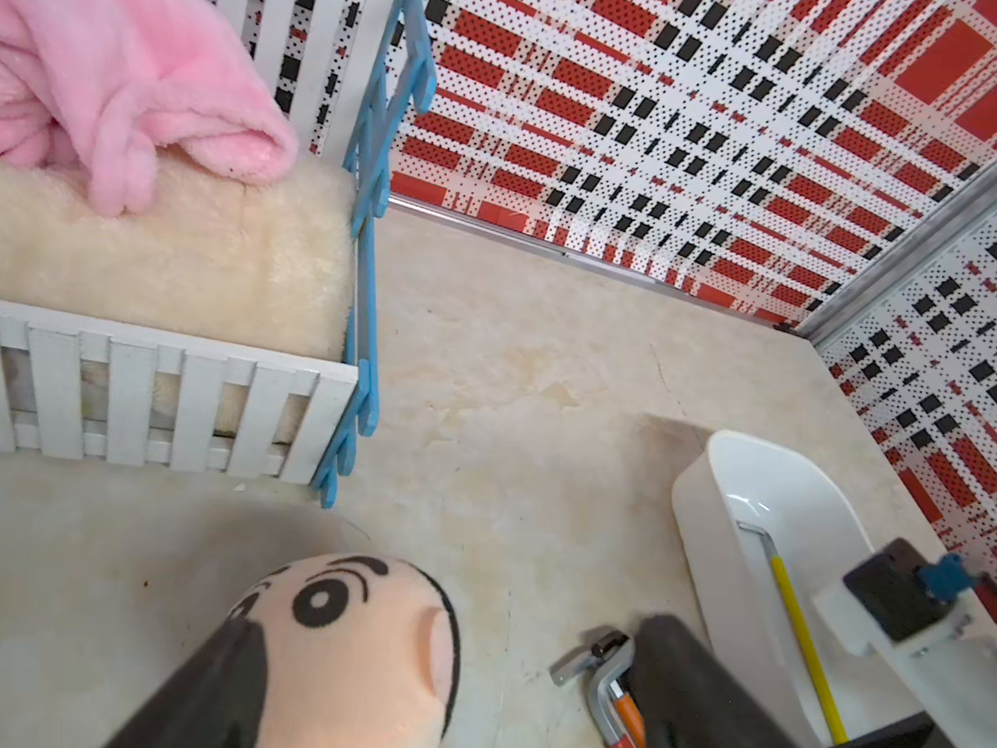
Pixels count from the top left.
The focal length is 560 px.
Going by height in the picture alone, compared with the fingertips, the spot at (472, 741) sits lower.
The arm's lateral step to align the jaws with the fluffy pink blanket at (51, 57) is 0.171 m to the left.
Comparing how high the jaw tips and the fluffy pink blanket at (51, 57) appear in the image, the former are lower.
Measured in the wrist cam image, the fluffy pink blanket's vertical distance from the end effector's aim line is 0.079 m up.
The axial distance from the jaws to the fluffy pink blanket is 0.205 m.
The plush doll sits 0.133 m from the gripper's fingertips.
